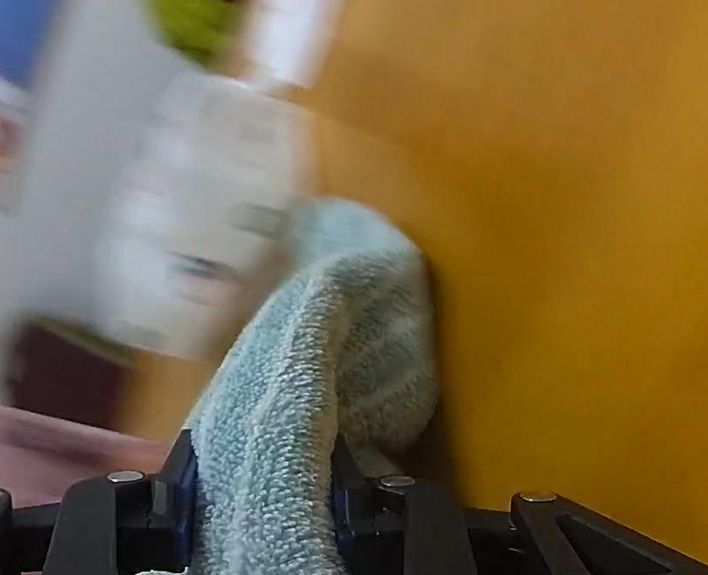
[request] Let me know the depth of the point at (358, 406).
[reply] About 15.6 centimetres
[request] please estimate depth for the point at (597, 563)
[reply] About 7.6 centimetres
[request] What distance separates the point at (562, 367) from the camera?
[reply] About 13.8 centimetres
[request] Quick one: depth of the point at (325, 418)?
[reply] About 12.1 centimetres
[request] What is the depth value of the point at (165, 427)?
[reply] About 49.0 centimetres
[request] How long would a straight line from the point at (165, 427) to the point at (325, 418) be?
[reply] About 40.6 centimetres
